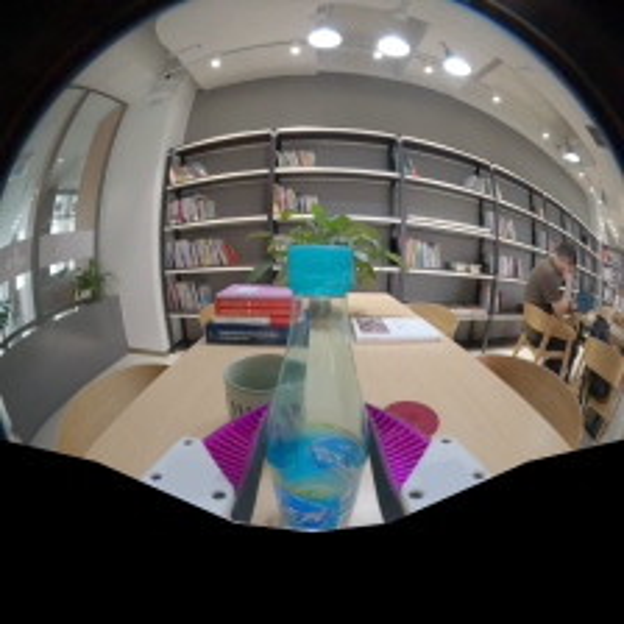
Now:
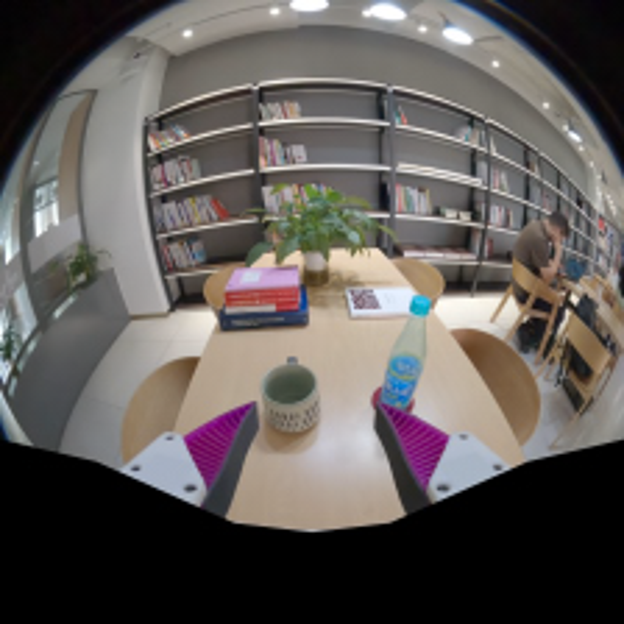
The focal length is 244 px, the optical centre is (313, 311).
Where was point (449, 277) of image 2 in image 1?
[460, 335]
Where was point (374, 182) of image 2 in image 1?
[385, 237]
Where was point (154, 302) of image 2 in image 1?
[155, 338]
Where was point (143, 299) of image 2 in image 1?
[144, 333]
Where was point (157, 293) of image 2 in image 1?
[159, 330]
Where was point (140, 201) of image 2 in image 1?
[154, 233]
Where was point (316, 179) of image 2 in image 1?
hidden
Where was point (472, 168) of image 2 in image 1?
[479, 219]
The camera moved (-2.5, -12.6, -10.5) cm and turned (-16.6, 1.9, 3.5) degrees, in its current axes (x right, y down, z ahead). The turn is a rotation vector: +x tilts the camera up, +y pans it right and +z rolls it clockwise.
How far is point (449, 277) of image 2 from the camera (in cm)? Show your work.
Match in image 1: (460, 335)
Lens distortion: too large to triangulate
Estimated depth ≈ 251.0 cm
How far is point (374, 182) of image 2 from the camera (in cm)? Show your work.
Match in image 1: (385, 237)
Lens distortion: too large to triangulate
Estimated depth ≈ 199.8 cm
